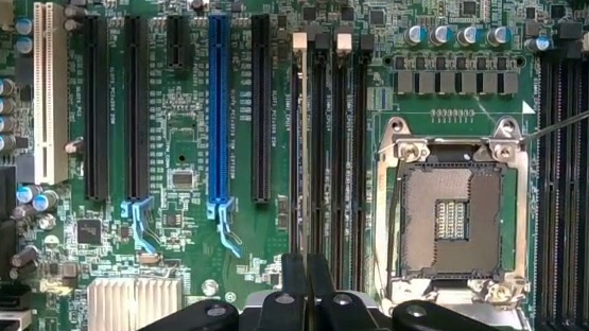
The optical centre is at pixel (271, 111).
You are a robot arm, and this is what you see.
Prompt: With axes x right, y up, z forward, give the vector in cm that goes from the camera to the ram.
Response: [1.4, -1.9, 20.8]

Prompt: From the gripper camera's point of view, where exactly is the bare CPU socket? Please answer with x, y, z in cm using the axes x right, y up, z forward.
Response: [9.1, -5.4, 20.9]

